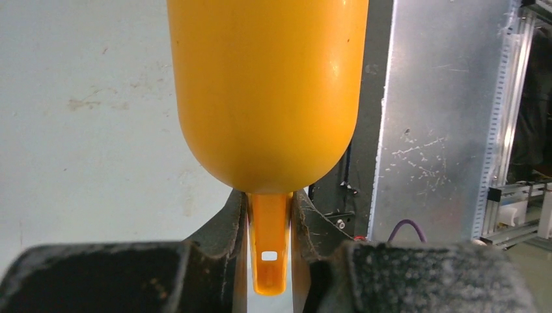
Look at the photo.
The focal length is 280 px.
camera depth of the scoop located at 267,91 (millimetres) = 65
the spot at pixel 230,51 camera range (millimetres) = 62
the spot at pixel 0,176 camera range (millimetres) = 235
